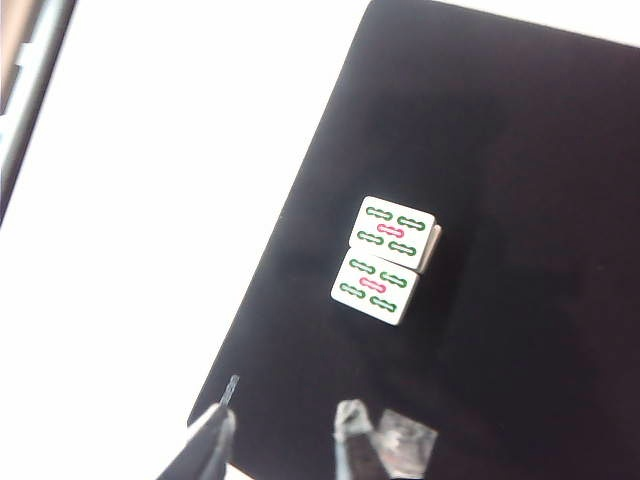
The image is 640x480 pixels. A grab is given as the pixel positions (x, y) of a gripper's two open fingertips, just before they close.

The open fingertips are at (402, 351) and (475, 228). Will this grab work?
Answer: No

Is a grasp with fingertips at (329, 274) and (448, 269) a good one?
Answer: Yes

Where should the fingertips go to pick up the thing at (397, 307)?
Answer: [[343, 246], [442, 280]]

